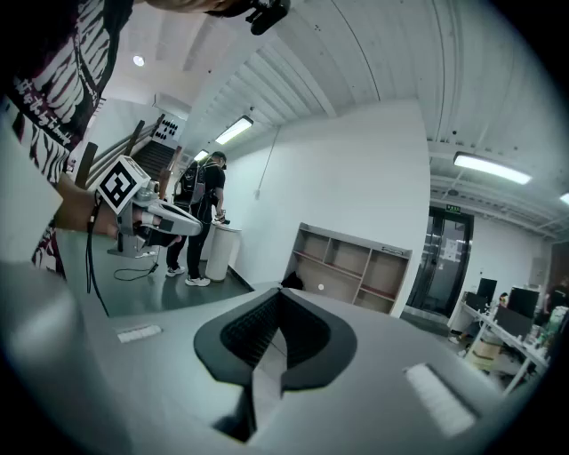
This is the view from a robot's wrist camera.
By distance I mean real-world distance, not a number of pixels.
(1) For the log: distance between point (213, 142) and point (276, 232)? Roughly is fine.
Solution: Just about 334cm.
(2) Point to the shelf, then give the depth in centimeters.
Solution: (350, 267), 95cm
(3) Estimate how far from the lens point (256, 259) is. Roughly is fine.
Solution: It's roughly 164cm from the lens.
